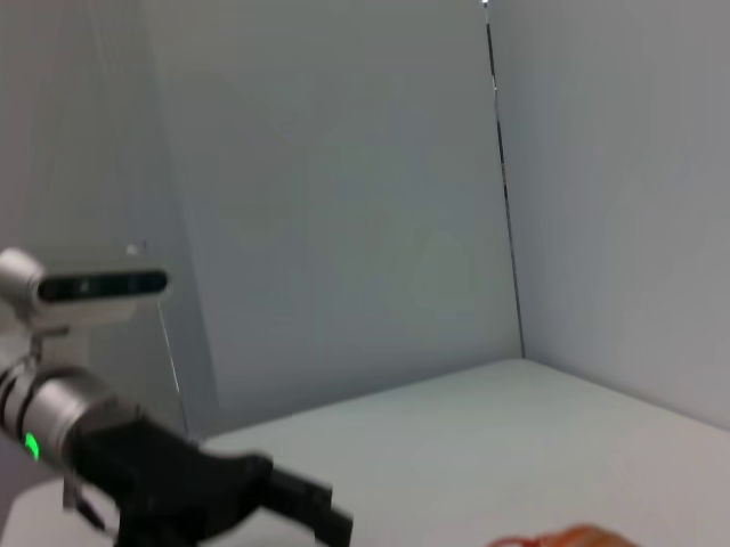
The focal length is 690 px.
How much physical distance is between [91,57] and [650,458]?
0.69 metres

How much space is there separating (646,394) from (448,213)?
1.031 feet

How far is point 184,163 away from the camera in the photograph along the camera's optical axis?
2.484ft

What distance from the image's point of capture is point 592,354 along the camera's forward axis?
76.6 centimetres

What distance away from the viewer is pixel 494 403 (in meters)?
0.73

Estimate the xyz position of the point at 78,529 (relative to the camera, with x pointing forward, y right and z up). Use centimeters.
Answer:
(58.3, -24.6, -21.3)

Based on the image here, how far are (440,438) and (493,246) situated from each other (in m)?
0.31

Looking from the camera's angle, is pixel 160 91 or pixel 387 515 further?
pixel 160 91

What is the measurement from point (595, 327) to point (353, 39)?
16.80 inches

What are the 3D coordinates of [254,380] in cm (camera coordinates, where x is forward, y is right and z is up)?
(80.0, -13.6, -12.2)

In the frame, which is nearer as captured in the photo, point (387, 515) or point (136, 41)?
point (387, 515)

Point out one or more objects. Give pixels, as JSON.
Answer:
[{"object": "basket", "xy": [572, 536]}]

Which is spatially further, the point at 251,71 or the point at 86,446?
the point at 251,71

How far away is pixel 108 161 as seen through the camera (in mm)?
783

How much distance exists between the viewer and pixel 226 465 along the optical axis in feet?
1.25

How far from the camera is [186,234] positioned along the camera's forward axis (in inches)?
30.17

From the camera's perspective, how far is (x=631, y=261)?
0.68 meters

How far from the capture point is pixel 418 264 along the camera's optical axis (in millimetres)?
851
